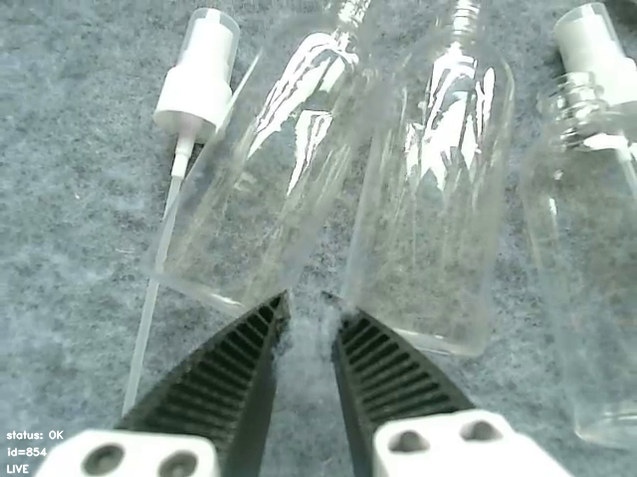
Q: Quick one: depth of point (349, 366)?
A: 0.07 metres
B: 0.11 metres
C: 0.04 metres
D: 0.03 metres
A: B
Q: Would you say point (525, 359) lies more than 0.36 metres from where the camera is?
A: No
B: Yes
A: A
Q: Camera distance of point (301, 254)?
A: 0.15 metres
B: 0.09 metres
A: A
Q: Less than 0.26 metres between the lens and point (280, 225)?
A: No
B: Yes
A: B
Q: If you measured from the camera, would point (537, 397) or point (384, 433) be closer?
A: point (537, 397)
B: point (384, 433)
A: B
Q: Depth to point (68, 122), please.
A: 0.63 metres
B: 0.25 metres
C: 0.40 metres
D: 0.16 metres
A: D
